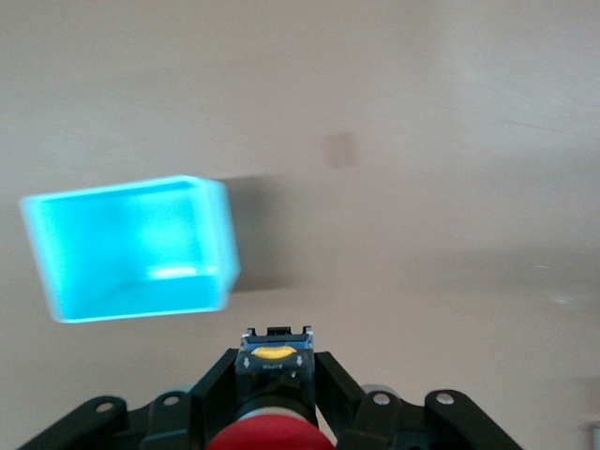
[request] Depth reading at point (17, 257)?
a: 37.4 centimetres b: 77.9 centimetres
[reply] a: 37.4 centimetres
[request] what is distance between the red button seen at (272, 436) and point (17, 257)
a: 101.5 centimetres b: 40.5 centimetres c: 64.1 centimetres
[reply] b: 40.5 centimetres
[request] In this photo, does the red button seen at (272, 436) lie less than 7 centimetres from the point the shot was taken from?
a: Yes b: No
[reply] b: No
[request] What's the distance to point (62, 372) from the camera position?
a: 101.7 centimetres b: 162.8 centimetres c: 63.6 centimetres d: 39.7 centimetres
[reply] d: 39.7 centimetres
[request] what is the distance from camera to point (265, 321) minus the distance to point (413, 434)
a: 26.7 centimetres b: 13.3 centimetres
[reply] a: 26.7 centimetres
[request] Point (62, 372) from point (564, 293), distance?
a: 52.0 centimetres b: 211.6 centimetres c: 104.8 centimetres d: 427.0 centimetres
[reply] a: 52.0 centimetres
